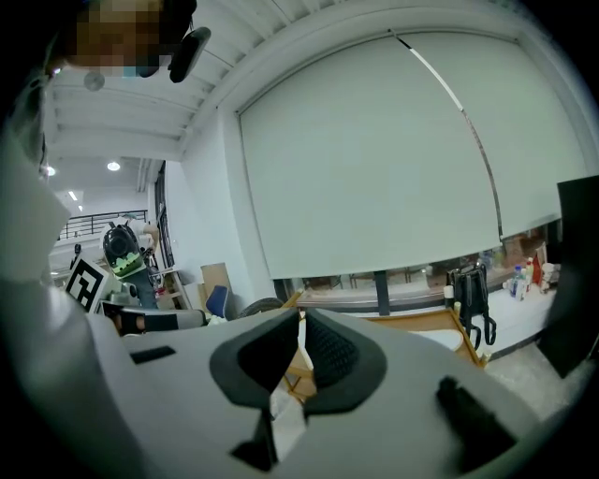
Depth-wise, which is further back, the spot at x=425, y=247 or the spot at x=200, y=263?

For the spot at x=425, y=247 versus the spot at x=200, y=263, the deeper object is the spot at x=200, y=263.

Camera-wise, the spot at x=299, y=213 or the spot at x=265, y=239, which is closer?

Between the spot at x=265, y=239 and the spot at x=299, y=213, the nearer to the camera turns out to be the spot at x=299, y=213.

From this vantage point, how far off is the spot at x=307, y=176?

Seen from the camera, the spot at x=307, y=176 lies at a depth of 982 mm.

the camera and the spot at x=385, y=217 more than 610 mm apart? True or false?

True.

I need to know if the spot at x=379, y=173 is closer than 400 mm to the camera. True or false?

False.

What is the Euclidean distance between the spot at x=379, y=173 and the spot at x=200, y=263?

distance from the spot at x=379, y=173 to the spot at x=200, y=263 is roughly 2106 mm

